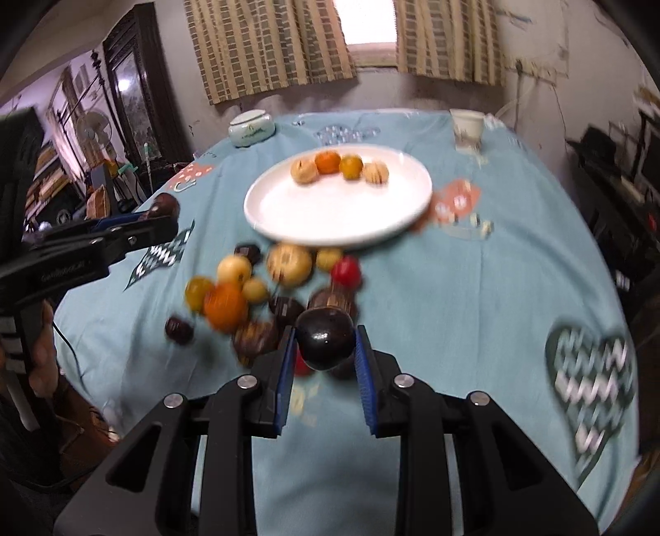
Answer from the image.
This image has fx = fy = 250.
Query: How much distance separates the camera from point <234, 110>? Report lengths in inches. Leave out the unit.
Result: 48.3
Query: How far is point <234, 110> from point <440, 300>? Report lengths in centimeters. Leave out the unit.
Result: 155.5
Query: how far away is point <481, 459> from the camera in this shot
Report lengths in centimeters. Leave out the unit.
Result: 4.0
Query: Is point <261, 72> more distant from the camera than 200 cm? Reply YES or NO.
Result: NO
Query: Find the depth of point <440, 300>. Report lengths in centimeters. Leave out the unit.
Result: 21.3
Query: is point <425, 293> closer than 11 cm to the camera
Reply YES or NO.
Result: NO
